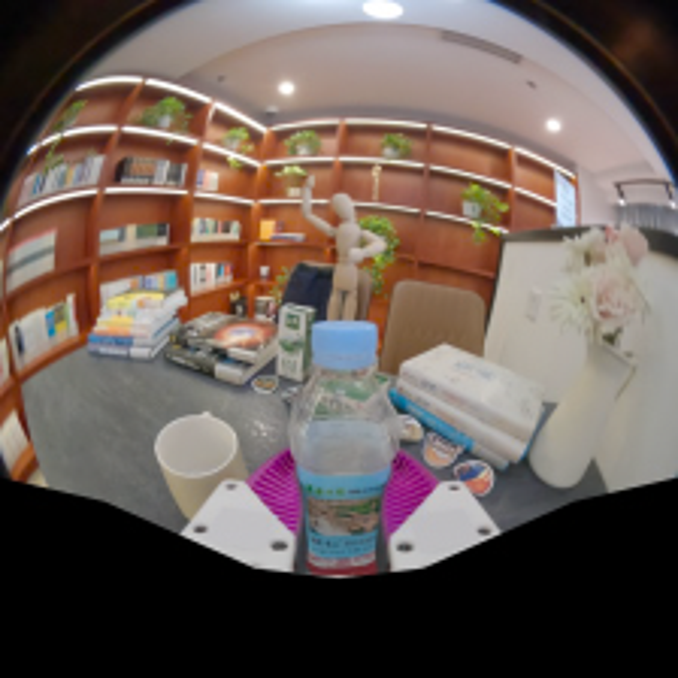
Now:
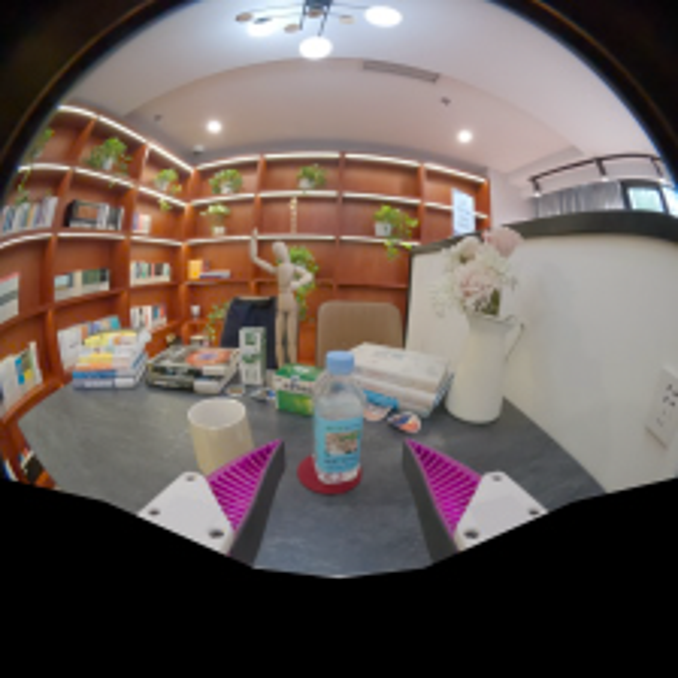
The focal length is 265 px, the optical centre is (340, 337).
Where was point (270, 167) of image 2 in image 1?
[352, 132]
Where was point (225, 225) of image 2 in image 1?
[301, 187]
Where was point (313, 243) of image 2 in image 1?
[395, 214]
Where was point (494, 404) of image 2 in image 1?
[582, 465]
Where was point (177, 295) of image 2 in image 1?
[245, 254]
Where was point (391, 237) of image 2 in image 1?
[480, 219]
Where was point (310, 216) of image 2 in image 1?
[393, 186]
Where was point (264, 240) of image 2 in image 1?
hidden
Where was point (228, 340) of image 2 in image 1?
hidden
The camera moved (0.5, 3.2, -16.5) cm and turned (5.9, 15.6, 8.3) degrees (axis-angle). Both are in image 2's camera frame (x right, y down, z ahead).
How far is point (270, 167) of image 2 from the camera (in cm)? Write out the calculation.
In image 1: (352, 132)
Lens distortion: too large to triangulate
Depth ≈ 220.5 cm
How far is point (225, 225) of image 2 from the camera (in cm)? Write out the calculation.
In image 1: (301, 187)
Lens distortion: too large to triangulate
Depth ≈ 232.3 cm
